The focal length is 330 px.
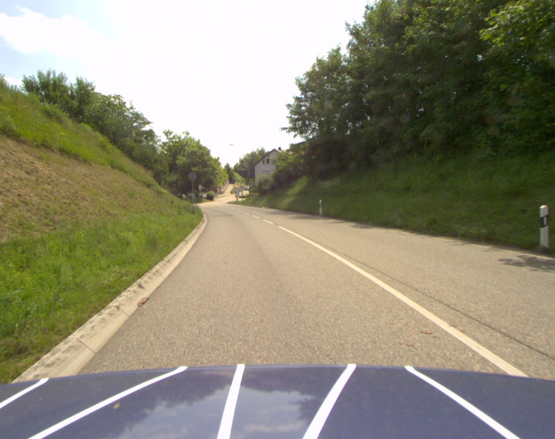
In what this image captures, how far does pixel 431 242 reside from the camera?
1088 centimetres

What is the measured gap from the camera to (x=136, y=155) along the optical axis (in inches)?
1365

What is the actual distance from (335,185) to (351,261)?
1876 centimetres

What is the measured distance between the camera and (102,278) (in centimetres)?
558

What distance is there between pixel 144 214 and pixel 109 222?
13.9ft

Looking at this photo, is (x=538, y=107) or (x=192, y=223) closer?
(x=538, y=107)

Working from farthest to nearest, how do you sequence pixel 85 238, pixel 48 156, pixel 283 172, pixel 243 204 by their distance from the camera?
pixel 243 204 > pixel 283 172 > pixel 48 156 > pixel 85 238

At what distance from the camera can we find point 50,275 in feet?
15.3

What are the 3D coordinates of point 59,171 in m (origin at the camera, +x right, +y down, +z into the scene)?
(-7.38, -1.59, 10.18)

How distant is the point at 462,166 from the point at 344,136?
1280cm

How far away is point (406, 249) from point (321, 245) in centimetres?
246

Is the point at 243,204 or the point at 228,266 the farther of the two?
the point at 243,204

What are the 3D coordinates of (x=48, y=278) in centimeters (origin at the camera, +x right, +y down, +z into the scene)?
(-353, 90, 470)

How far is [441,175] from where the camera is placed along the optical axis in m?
15.0

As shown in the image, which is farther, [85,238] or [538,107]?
[538,107]

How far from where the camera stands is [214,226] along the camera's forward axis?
1703 cm

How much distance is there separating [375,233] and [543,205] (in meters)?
4.97

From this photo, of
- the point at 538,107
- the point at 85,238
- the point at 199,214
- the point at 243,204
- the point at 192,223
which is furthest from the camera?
the point at 243,204

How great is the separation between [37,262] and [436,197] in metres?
14.0

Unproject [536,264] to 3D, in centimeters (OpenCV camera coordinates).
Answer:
(550, 93, 786)

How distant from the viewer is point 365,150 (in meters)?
25.0

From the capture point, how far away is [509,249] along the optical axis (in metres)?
9.70

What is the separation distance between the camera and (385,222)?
51.7 ft
